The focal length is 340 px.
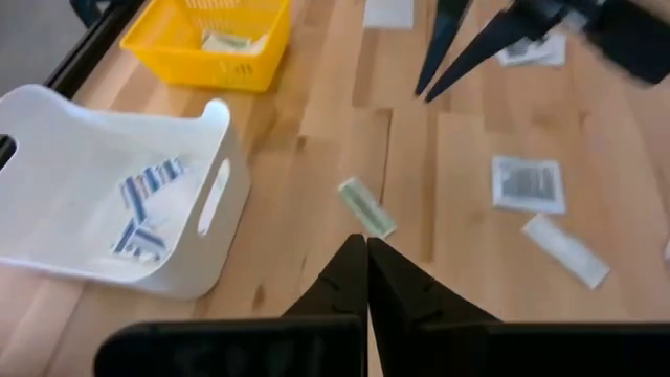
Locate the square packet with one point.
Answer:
(529, 182)

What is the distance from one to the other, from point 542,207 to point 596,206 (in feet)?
0.138

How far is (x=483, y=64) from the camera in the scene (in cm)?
36.2

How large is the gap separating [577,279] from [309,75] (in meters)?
0.308

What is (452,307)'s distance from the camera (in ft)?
0.207

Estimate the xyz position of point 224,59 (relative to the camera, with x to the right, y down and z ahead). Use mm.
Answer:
(-108, -126, 321)

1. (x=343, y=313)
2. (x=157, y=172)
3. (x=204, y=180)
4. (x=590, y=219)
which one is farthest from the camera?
(x=157, y=172)

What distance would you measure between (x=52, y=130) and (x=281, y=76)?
0.214 metres

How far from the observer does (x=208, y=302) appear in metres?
0.254

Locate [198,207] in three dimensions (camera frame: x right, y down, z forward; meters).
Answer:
(-0.087, 0.010, 0.210)

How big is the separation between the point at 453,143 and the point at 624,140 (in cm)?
15.0

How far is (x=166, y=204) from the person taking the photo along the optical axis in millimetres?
290

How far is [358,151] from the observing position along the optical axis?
1.033ft

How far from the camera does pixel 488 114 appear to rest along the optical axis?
32.6cm

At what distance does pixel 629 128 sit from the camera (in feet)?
1.006

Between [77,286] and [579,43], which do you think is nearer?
[77,286]

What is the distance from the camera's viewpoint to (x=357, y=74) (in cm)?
36.6

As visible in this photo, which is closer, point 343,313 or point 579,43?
point 343,313
